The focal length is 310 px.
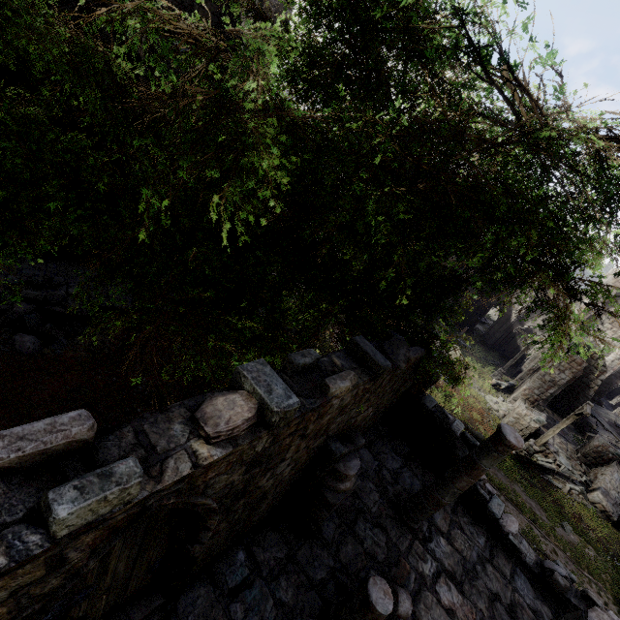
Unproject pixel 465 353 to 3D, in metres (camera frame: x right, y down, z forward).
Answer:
(14.33, 3.97, 28.56)

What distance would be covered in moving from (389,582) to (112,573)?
6.08 m

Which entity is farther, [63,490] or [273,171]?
[273,171]

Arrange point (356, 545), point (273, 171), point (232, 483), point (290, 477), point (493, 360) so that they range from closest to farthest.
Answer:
point (273, 171) < point (232, 483) < point (290, 477) < point (356, 545) < point (493, 360)

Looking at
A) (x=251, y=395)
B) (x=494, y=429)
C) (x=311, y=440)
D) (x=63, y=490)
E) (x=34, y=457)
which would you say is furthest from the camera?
(x=494, y=429)

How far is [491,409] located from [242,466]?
882 inches

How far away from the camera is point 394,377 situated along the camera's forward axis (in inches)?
254

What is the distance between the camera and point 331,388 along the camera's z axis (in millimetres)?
4266

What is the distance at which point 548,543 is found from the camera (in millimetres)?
13188

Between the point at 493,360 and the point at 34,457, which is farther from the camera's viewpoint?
the point at 493,360

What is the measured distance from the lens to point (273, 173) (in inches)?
127

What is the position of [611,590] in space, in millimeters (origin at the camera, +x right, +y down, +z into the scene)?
(12343, 11471, 12680)

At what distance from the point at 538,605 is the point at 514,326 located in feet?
106

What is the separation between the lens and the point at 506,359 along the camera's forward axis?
3572cm

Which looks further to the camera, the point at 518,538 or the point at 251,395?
the point at 518,538

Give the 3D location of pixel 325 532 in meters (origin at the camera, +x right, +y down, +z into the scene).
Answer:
(0.39, 5.38, 7.50)

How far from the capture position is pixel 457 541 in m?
8.97

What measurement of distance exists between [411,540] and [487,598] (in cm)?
226

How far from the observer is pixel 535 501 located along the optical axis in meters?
15.0

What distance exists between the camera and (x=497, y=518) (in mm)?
9617

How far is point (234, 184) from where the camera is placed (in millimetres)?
3512

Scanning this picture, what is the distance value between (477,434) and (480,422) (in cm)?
201

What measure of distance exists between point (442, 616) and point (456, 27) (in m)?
10.6
